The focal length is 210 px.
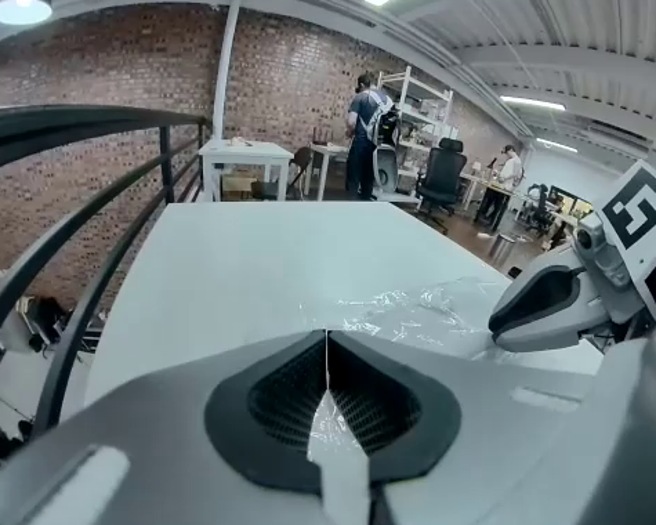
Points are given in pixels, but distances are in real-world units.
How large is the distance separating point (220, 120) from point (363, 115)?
5.305 feet

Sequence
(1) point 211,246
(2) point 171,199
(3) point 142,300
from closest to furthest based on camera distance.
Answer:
1. (3) point 142,300
2. (1) point 211,246
3. (2) point 171,199

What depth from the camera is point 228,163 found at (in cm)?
123.0

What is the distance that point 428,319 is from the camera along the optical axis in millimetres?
250

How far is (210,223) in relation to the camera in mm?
352

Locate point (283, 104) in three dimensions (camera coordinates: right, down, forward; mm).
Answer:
(-564, -1971, 2136)

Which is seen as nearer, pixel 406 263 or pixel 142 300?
pixel 142 300

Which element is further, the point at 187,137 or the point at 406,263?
the point at 187,137

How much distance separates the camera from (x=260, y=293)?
246 millimetres

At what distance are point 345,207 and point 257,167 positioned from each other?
2476 millimetres

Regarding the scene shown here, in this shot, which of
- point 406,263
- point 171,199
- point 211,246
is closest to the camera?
point 211,246

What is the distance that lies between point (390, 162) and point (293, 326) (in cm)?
201.0

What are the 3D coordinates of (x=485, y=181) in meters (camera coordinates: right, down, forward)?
(2.769, -1.324, 2.958)

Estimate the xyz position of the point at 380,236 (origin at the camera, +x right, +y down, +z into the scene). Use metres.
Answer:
(0.108, -0.051, 0.420)

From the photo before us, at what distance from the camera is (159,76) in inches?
54.05

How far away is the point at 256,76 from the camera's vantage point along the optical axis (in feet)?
5.961

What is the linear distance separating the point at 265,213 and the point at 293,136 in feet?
8.411

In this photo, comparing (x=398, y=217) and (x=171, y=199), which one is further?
(x=171, y=199)

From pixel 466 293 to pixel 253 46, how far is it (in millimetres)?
3041

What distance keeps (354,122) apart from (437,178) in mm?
1493

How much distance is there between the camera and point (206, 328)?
19.2 cm

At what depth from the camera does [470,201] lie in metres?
4.171

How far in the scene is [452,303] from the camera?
27.7cm
